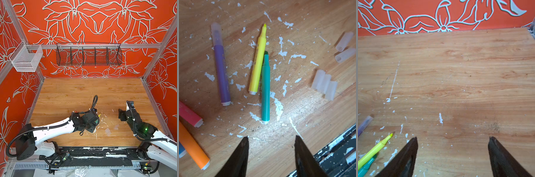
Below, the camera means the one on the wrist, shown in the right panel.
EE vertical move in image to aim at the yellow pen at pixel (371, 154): down
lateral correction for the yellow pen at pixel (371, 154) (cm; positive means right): -17.8
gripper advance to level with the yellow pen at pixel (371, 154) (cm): 7.2
